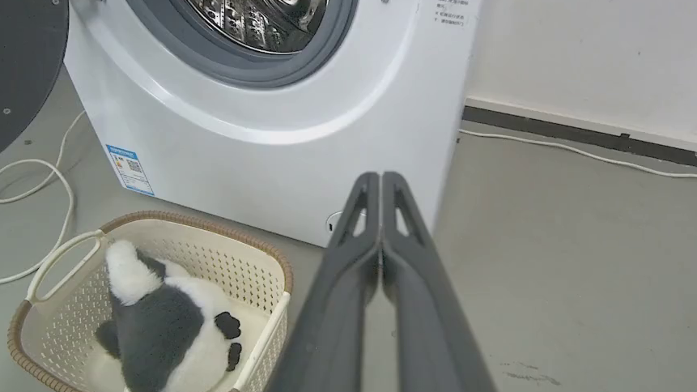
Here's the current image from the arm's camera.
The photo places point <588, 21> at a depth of 76.5 cm.
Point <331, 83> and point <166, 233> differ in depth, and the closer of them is point <331, 83>.
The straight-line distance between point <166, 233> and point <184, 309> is 14.1 cm.
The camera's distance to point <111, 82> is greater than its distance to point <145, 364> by 11.3 cm.
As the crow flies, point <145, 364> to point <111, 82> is 40.4 cm.
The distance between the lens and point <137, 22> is 53.3 cm.
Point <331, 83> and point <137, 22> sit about 28.8 cm from each other.
